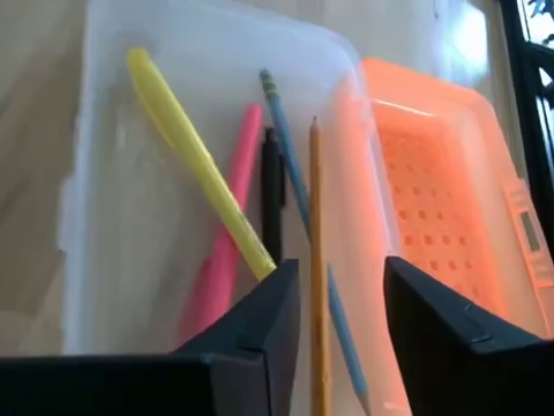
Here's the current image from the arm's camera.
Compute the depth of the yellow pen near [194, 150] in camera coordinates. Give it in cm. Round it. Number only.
16

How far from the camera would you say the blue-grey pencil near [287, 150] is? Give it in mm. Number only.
204

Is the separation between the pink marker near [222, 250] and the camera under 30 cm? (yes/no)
Yes

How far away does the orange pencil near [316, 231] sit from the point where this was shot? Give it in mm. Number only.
190

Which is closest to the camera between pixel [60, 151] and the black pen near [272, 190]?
pixel [60, 151]

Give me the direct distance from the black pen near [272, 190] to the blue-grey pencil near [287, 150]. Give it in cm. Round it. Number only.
3

